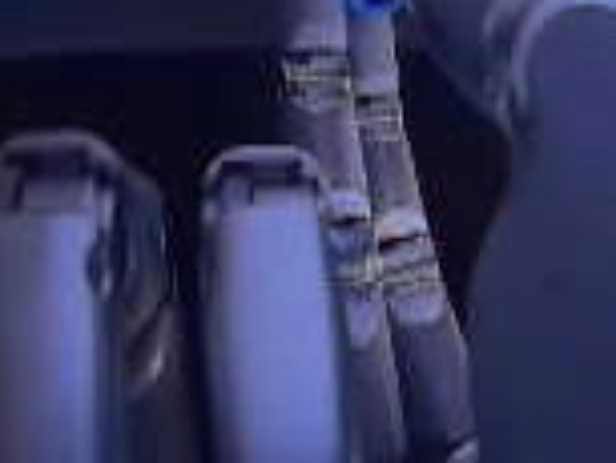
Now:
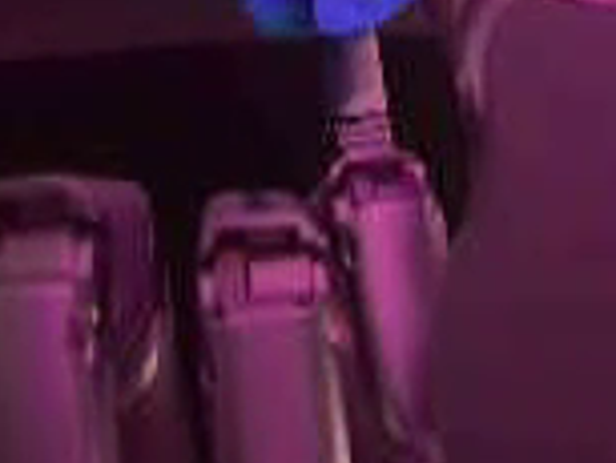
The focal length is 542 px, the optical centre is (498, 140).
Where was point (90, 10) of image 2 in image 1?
out of view
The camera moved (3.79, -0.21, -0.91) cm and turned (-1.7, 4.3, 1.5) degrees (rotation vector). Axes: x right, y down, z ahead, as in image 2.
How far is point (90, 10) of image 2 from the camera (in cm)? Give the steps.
In image 1: out of view, so can't triangulate
Estimated depth ~ 18.0 cm
